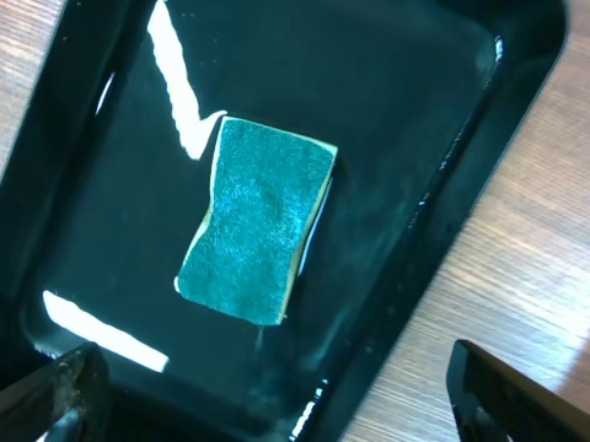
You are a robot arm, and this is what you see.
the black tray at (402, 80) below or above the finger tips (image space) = above
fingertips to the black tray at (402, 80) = 155 millimetres
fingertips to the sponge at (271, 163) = 99 millimetres
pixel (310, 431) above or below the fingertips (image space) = below
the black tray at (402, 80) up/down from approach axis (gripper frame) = up by 49 millimetres
